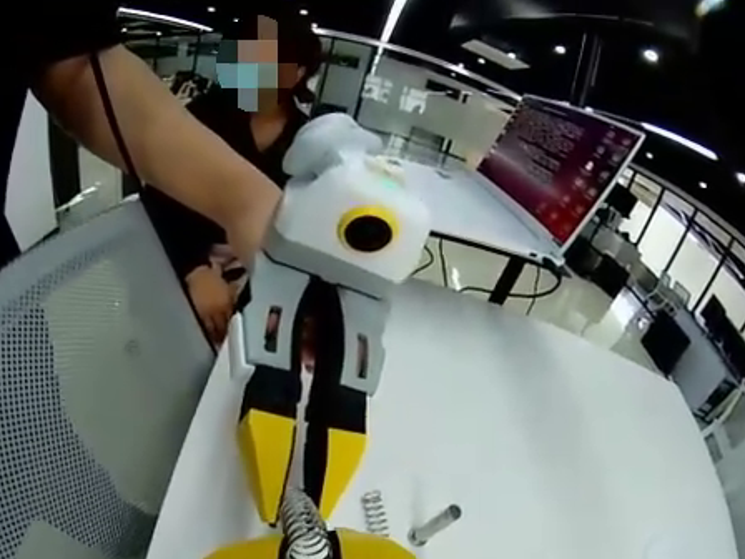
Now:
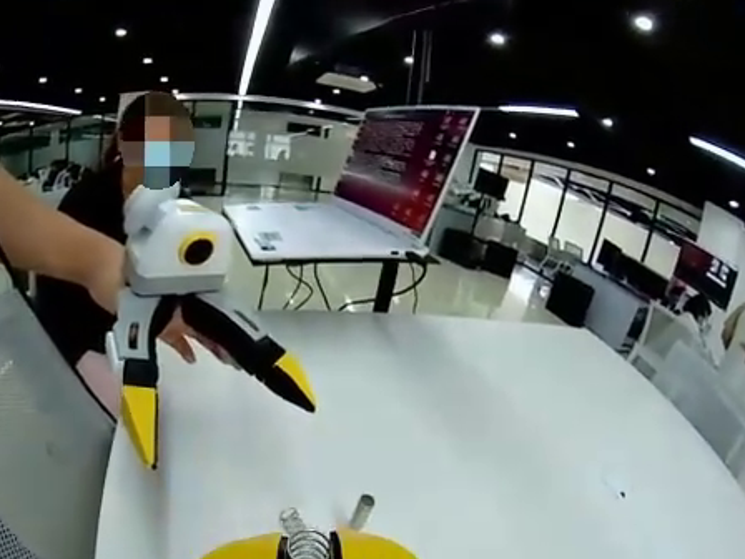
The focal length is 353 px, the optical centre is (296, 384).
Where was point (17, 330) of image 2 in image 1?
[132, 246]
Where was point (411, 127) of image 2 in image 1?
[571, 129]
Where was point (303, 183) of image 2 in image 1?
[433, 142]
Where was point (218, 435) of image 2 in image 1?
hidden
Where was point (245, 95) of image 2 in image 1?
[386, 43]
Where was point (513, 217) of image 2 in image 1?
[632, 237]
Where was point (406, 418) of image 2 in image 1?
[501, 427]
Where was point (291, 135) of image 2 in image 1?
[429, 92]
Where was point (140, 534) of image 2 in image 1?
[218, 480]
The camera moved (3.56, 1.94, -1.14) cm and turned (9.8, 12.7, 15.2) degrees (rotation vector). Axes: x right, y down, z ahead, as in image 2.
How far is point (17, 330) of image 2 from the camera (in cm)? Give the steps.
Match in image 1: (132, 246)
Lens distortion: too large to triangulate
Depth: about 22.0 cm
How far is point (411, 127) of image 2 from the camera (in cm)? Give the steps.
Match in image 1: (571, 129)
Lens distortion: too large to triangulate
Depth: about 46.3 cm
